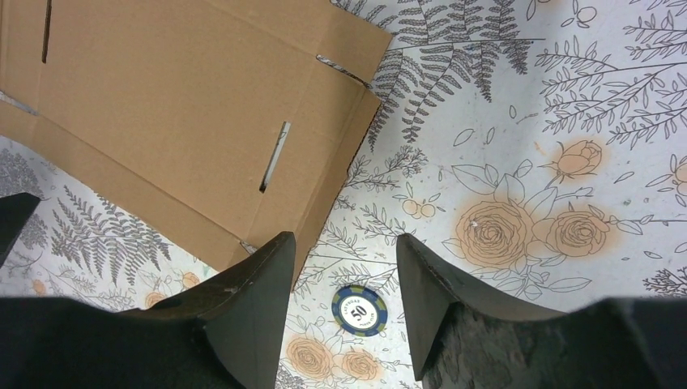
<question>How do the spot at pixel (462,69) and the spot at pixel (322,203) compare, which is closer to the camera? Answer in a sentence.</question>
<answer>For the spot at pixel (462,69) versus the spot at pixel (322,203), closer to the camera is the spot at pixel (462,69).</answer>
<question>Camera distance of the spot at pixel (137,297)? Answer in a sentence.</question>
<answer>The spot at pixel (137,297) lies at roughly 32.3 cm from the camera.</answer>
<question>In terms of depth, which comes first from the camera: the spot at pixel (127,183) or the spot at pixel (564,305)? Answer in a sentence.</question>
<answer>Out of the spot at pixel (127,183) and the spot at pixel (564,305), closest to the camera is the spot at pixel (564,305).</answer>
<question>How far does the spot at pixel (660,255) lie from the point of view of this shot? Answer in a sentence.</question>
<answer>From where the picture was taken, the spot at pixel (660,255) is about 17.2 cm away.</answer>
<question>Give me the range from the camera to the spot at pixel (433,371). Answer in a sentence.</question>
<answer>Relative to the camera, the spot at pixel (433,371) sits at a depth of 8.8 cm.</answer>
